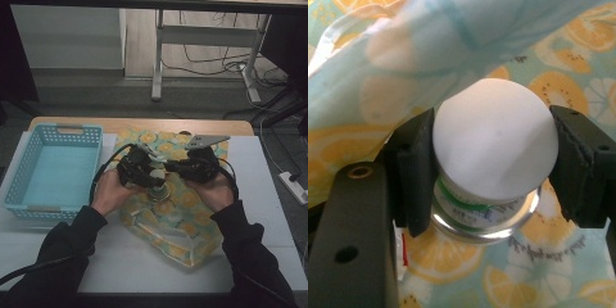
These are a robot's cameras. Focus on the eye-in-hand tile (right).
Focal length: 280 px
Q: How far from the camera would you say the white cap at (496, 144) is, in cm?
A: 8.2 cm
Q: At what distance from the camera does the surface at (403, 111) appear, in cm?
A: 7.6 cm
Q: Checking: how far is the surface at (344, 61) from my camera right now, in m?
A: 0.062 m
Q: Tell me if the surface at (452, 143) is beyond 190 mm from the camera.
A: nope
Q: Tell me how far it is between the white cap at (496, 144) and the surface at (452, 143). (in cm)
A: 1.3 cm
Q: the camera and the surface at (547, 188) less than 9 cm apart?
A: nope
